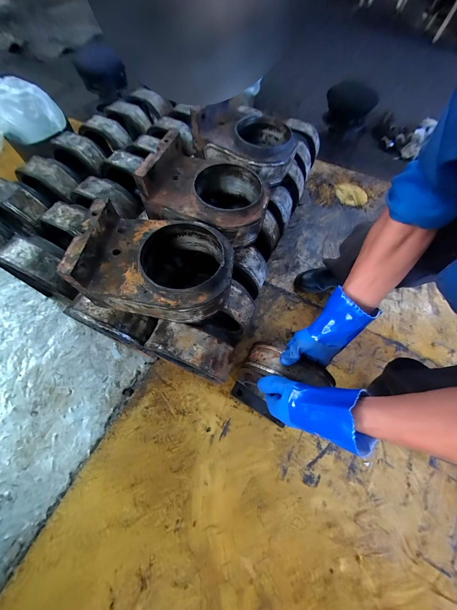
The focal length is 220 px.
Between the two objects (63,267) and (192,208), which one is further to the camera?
(192,208)

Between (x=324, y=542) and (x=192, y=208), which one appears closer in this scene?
(x=192, y=208)

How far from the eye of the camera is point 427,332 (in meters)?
0.905

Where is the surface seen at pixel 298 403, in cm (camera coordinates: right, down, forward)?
(12.4, 17.5, 38.2)

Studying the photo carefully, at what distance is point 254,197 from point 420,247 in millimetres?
440

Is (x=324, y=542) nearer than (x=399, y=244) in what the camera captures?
No

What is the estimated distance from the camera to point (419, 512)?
0.636 metres

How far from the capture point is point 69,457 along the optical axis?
25.47 inches

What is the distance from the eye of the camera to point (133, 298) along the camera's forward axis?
0.429 meters

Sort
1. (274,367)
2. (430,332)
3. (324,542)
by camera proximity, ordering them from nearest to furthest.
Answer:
(274,367) → (324,542) → (430,332)

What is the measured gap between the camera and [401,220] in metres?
0.341

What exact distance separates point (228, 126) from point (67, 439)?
1147 millimetres

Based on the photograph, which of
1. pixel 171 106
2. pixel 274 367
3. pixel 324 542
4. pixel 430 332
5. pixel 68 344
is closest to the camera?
pixel 274 367

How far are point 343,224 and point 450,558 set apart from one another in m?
1.277

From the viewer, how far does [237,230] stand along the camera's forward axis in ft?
1.772

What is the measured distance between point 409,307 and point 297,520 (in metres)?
0.917

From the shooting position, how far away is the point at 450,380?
376 millimetres

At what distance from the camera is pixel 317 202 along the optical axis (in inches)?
49.47

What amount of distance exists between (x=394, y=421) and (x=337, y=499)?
21.68 inches

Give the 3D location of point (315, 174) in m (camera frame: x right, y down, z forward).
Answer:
(0.554, -0.835, 1.374)

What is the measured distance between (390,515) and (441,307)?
2.762 feet

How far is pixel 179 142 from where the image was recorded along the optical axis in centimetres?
59.5

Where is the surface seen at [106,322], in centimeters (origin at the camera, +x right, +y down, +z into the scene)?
(-28.3, 4.0, 50.0)
